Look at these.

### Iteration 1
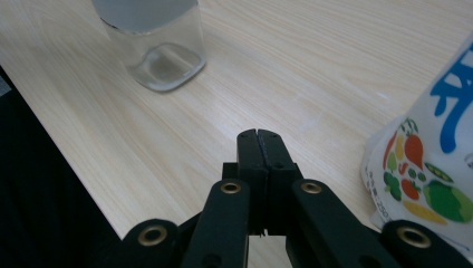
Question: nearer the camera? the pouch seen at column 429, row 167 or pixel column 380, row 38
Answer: the pouch seen at column 429, row 167


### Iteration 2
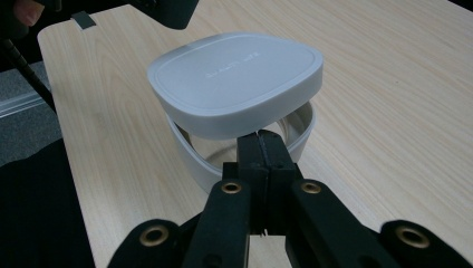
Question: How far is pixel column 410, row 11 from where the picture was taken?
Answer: about 383 millimeters

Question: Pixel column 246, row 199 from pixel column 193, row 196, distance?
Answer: about 154 millimeters

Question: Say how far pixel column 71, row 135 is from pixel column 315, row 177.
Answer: about 243 millimeters

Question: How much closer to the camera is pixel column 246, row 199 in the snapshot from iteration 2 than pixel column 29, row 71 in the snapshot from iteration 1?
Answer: 193 millimeters


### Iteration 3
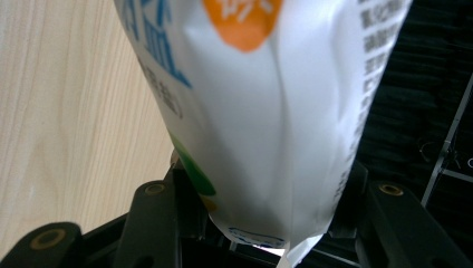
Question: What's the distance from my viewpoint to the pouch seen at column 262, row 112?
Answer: about 49 millimeters


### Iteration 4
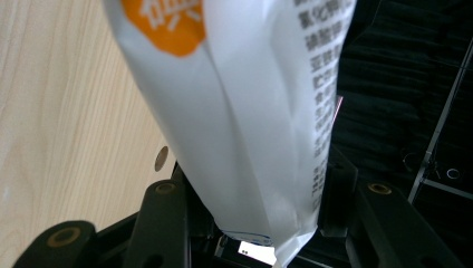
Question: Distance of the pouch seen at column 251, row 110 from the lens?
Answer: about 51 millimeters

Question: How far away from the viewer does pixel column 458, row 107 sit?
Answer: about 2386 millimeters

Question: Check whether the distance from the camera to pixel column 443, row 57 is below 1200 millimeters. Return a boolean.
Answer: false

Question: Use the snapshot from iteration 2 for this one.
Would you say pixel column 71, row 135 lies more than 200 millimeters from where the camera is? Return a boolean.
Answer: true

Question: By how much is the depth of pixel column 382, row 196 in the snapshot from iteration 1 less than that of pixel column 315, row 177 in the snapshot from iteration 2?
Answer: 79 millimeters

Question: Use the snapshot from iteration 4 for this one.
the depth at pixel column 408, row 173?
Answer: about 2469 millimeters

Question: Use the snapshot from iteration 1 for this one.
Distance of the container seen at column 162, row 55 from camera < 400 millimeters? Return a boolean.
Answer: true

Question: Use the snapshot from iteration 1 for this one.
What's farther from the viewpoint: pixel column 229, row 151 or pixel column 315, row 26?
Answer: pixel column 315, row 26

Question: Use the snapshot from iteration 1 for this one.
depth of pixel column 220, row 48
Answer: about 274 millimeters

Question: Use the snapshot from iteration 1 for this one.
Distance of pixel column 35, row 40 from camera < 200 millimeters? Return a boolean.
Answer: false

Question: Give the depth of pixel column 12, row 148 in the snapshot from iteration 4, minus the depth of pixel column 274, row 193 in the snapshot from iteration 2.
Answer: 91 millimeters

